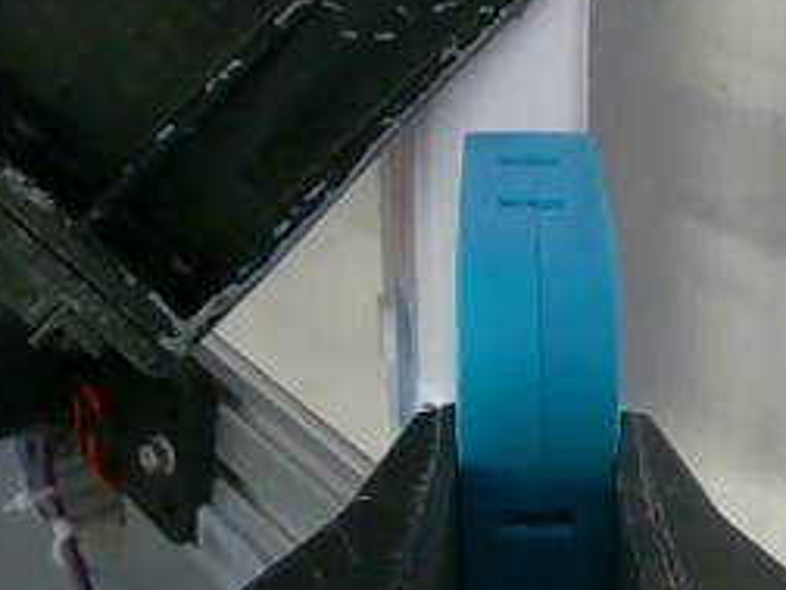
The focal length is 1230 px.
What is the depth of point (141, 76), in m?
0.181
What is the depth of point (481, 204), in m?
0.137
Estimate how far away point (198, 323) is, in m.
0.182
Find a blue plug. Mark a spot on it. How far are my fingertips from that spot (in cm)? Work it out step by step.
Where the fingertips would meet: pixel (540, 445), depth ≈ 14.9 cm
Blue plug: pixel (534, 341), depth ≈ 12.4 cm
Ahead = object depth − fingertip depth = 12.4 − 14.9 = -2.5 cm
Right of the fingertips ≈ 0.0 cm
Down from the fingertips ≈ -1.3 cm
Total distance = √(ahead² + right² + down²) = √((-2.5)² + 0.0² + (-1.3)²) = 2.8 cm
